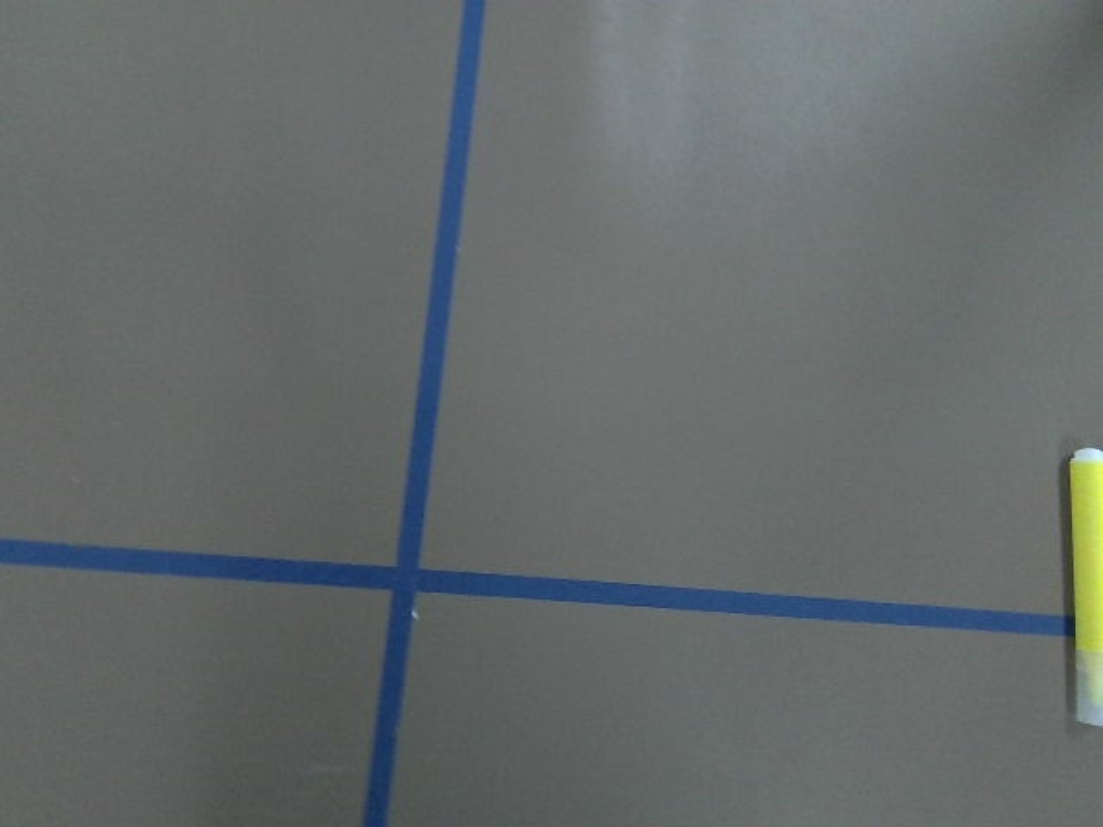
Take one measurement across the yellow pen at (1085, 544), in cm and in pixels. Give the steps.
Physical size ~ 13.9 cm
Edge pixels: (1085, 448), (1085, 724)
Size in pixels = 724 - 448 = 276 px
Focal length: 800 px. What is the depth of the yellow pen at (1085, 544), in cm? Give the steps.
Distance from the camera = focal length * physical size / size in pixels = 800 * 13.9 / 276 = 40.3 cm
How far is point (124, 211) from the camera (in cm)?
34.5
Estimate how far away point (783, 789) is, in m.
0.373
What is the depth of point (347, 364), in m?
0.355
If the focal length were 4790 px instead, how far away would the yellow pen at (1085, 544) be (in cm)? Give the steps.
Distance from the camera = focal length * physical size / size in pixels = 4790 * 13.9 / 276 = 241.2 cm
